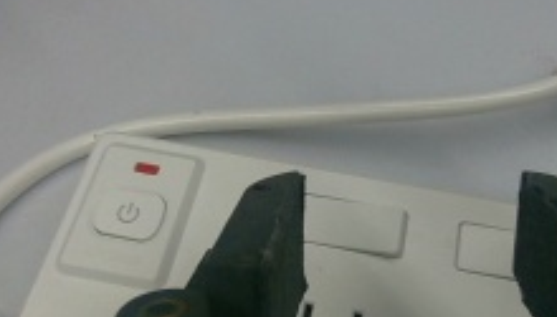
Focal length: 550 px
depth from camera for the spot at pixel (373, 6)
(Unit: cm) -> 21cm
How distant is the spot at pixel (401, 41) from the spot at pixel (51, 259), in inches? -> 5in
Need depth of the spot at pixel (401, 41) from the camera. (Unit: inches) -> 8in
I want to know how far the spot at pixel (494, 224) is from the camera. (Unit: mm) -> 143mm
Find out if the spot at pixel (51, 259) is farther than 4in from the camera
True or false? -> True
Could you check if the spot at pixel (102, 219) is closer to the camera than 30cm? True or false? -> True
